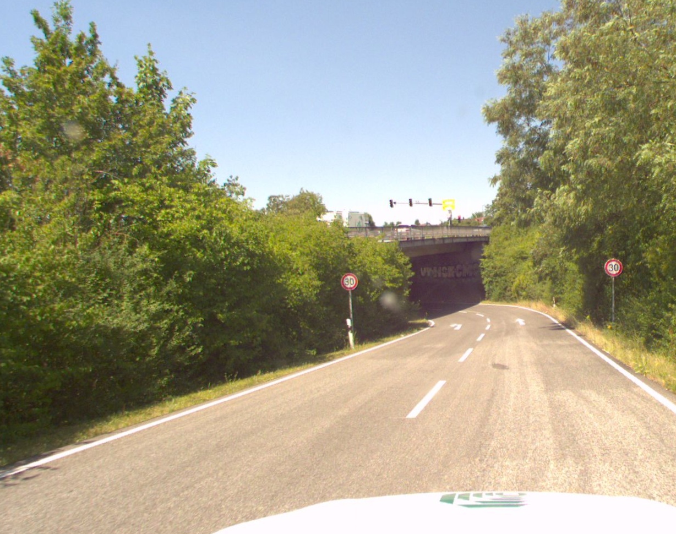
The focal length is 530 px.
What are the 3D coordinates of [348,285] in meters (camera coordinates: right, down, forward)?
(0.56, 0.68, 19.90)

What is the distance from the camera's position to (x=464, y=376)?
9856 millimetres

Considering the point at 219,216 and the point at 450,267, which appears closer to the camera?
the point at 219,216

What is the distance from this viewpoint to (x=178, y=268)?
1284 centimetres

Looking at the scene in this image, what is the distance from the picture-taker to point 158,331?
455 inches

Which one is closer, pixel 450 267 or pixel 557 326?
pixel 557 326

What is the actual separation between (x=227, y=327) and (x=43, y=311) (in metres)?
4.33

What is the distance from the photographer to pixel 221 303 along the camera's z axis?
13514mm

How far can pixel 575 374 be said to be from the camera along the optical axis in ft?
29.4

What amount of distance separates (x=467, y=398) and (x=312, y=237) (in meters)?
14.9

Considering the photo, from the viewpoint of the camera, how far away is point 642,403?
6.27 m

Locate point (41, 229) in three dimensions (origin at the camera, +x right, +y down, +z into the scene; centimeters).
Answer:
(-492, -60, 1104)

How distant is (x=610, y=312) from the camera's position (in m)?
18.1

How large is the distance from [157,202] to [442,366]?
6779 millimetres

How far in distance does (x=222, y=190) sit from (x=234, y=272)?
4902mm

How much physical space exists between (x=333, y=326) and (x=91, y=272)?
1010 centimetres

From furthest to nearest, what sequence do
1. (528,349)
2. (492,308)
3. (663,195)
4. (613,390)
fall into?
(492,308) > (528,349) > (663,195) > (613,390)

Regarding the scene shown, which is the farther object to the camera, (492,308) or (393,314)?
(492,308)

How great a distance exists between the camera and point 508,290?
46.4 meters

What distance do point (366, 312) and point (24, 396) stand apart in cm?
1527

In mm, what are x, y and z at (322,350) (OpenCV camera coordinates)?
(-329, 2834, 18724)

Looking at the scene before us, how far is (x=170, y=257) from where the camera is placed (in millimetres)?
13206

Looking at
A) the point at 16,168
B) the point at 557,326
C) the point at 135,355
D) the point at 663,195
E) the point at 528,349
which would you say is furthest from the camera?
the point at 557,326
